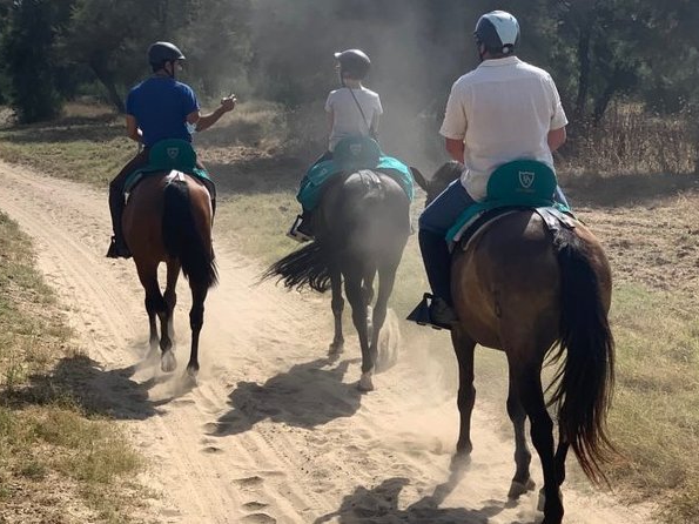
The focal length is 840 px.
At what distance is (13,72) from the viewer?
44.7 metres

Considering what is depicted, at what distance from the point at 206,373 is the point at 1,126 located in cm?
4002

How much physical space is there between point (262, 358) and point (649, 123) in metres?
15.4

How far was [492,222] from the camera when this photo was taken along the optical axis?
4734 millimetres

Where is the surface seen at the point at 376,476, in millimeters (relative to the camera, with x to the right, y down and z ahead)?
(178, 1408, 5520)

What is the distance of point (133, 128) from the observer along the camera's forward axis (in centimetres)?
809

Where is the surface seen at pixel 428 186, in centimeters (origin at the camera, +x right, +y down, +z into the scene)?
(63, -61, 675)

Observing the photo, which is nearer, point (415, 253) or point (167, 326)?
point (167, 326)

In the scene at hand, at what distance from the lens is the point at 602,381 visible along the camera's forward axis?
430 centimetres

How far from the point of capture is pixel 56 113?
145ft

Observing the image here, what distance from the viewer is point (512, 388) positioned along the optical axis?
16.8 feet

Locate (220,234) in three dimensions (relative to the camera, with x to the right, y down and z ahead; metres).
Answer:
(-2.23, -0.48, 14.52)

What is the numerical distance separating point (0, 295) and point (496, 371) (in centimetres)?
543

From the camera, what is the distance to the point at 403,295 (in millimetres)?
9977

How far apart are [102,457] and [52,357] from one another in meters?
2.53

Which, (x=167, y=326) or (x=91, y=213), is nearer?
(x=167, y=326)

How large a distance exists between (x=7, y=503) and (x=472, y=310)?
9.15 feet

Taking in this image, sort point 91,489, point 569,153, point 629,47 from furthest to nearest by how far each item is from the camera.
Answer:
point 629,47
point 569,153
point 91,489

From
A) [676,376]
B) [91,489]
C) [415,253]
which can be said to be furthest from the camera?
[415,253]

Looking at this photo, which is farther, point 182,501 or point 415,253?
point 415,253

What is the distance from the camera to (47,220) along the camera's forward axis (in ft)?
52.2

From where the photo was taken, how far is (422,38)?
20937mm

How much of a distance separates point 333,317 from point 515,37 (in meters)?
5.09
